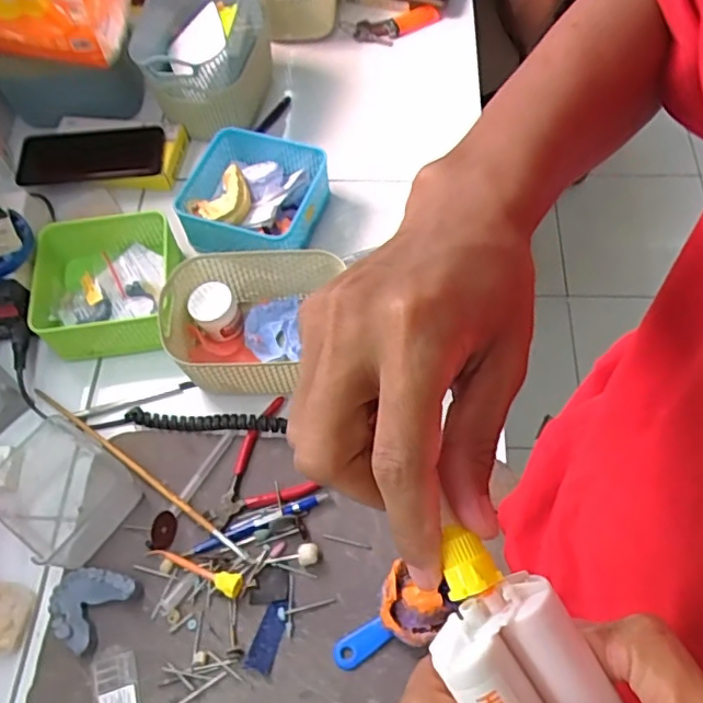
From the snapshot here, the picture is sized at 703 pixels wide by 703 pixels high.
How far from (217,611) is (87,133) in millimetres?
551

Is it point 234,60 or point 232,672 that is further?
point 234,60

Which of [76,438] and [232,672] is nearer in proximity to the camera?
[232,672]

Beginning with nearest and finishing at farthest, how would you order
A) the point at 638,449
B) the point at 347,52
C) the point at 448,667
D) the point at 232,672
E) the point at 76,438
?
the point at 448,667 < the point at 638,449 < the point at 232,672 < the point at 76,438 < the point at 347,52

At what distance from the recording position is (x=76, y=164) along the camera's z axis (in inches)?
30.37

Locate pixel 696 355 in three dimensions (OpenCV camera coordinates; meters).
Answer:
(0.163, 0.002, 0.297)

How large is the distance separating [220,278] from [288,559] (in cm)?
27.3

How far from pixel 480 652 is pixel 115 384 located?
555 millimetres

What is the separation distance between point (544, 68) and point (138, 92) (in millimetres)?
600

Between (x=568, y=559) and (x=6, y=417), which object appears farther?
(x=6, y=417)

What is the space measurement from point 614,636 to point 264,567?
375mm

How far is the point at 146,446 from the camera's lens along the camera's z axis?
58.0 cm

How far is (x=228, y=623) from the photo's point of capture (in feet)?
1.66

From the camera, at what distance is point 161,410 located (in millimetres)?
590

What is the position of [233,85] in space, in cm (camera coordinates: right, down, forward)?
(-13.0, -29.2, 69.4)

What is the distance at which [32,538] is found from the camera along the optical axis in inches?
21.15

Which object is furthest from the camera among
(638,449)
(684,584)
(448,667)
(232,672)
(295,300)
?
(295,300)

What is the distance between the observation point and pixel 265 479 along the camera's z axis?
564mm

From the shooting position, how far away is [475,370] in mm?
214

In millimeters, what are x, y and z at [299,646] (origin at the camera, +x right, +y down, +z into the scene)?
(-41, 234, 498)

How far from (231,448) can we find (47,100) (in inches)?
18.80

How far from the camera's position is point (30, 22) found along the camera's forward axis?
0.60 m

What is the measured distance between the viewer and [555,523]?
387mm
